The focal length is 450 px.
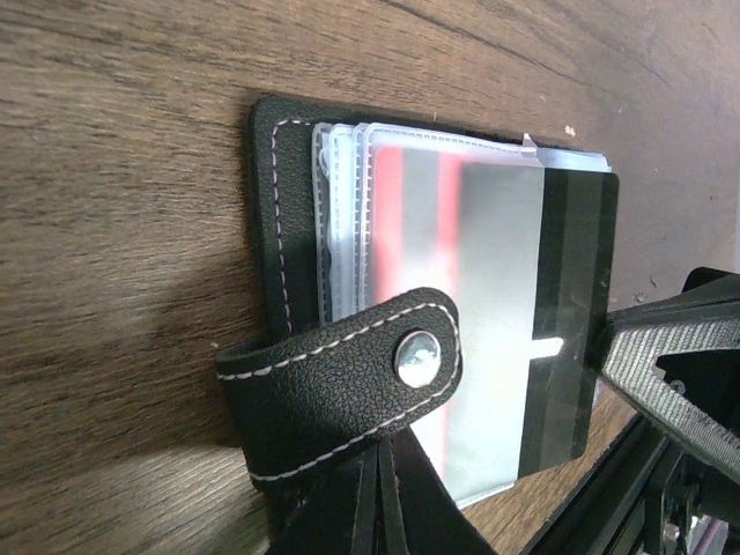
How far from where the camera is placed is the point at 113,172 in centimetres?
6.5

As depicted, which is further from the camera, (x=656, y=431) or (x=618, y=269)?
(x=656, y=431)

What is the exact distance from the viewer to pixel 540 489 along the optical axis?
0.586 feet

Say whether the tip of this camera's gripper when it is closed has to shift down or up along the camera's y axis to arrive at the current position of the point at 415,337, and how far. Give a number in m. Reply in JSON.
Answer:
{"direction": "up", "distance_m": 0.025}

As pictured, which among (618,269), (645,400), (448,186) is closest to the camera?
(448,186)

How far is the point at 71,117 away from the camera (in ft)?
0.20

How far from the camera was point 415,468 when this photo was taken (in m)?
0.07

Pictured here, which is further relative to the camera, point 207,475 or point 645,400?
point 645,400

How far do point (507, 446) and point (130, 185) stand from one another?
0.346 ft

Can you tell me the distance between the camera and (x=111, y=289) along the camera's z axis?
0.07 meters

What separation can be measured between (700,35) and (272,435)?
410 mm

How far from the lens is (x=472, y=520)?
0.14 m

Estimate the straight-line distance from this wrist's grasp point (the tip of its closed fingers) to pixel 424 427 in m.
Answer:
0.01

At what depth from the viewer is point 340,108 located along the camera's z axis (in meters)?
0.09

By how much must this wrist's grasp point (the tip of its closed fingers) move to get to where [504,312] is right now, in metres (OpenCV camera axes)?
(0.030, -0.027, 0.013)

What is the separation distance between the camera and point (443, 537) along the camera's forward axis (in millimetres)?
52

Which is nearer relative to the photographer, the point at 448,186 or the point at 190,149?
the point at 190,149

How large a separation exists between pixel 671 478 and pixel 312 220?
0.33m

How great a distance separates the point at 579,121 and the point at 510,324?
11.5 cm

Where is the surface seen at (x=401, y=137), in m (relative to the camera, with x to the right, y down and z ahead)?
(0.005, -0.028, 0.086)

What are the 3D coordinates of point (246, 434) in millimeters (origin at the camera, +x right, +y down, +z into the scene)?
(-19, 23, 67)

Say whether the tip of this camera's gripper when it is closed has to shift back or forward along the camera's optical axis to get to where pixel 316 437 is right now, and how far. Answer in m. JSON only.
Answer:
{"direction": "back", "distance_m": 0.026}

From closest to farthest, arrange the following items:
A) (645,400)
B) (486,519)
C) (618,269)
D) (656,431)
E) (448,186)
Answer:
(448,186) < (645,400) < (486,519) < (618,269) < (656,431)

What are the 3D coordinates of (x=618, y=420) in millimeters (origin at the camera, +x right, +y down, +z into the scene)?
(134, 76, 247)

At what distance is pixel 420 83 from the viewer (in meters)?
0.11
